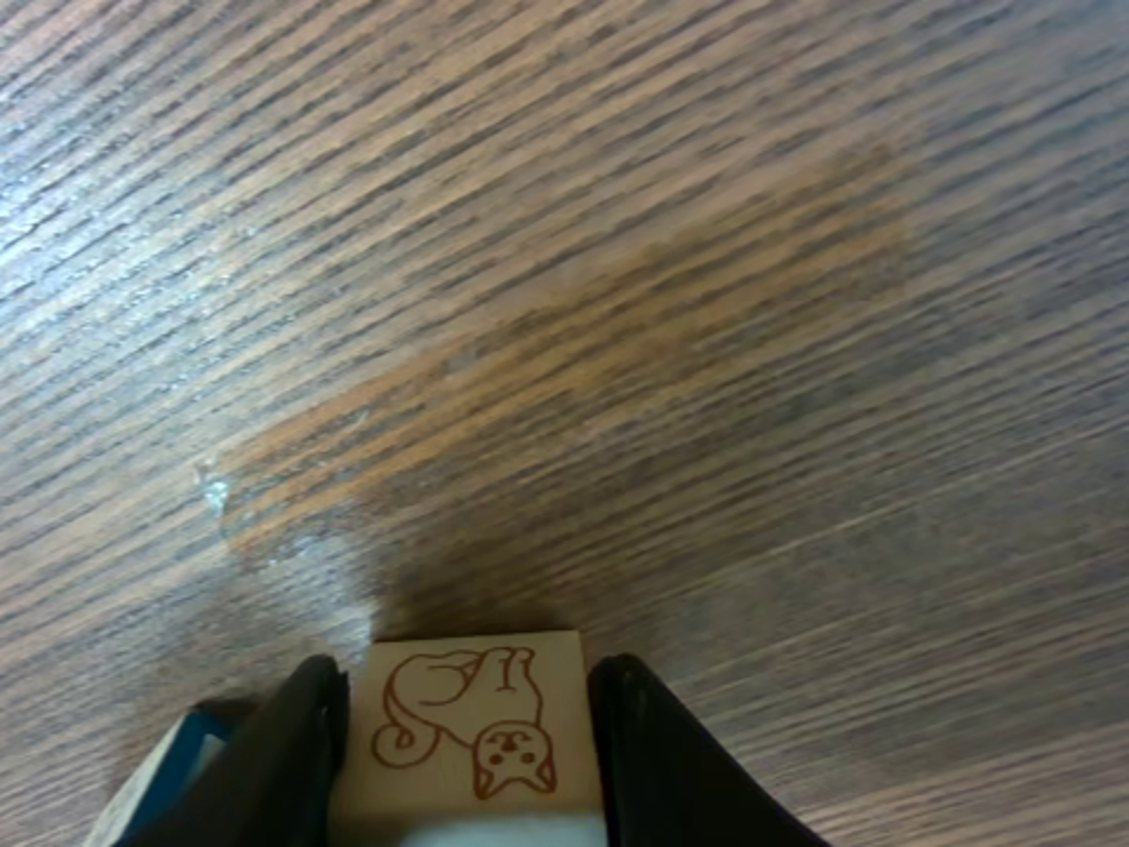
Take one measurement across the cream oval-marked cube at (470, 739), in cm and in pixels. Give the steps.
Physical size: about 2.7 cm
Opposite edges: (349, 739), (591, 739)
Apparent size = 591 - 349 = 242 px
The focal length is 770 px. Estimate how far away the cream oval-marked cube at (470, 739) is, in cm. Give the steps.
Distance from the camera = focal length * physical size / apparent size = 770 * 2.7 / 242 = 8.6 cm
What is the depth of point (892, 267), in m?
0.085
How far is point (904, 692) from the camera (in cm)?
10.8
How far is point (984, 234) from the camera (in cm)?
8.3
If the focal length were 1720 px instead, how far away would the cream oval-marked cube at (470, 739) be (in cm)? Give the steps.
Distance from the camera = focal length * physical size / apparent size = 1720 * 2.7 / 242 = 19.2 cm
